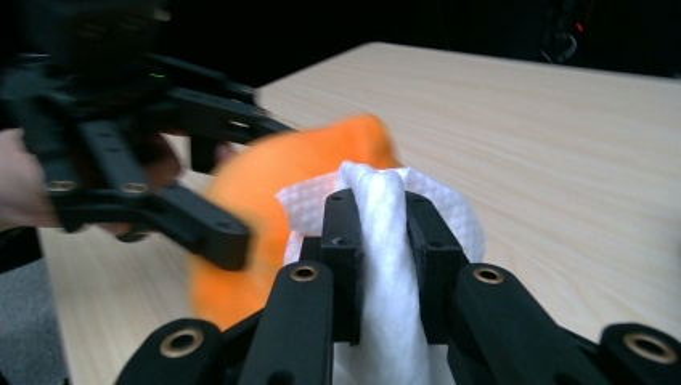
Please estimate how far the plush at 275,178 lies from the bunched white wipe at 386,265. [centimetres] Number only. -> 7.0
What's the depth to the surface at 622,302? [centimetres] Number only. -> 19.8
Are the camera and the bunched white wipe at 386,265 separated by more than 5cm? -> Yep
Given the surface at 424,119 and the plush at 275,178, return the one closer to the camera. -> plush at 275,178
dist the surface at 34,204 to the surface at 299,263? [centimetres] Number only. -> 18.8
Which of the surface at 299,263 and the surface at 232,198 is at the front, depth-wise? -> surface at 299,263
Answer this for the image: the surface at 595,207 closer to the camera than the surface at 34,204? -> Nope
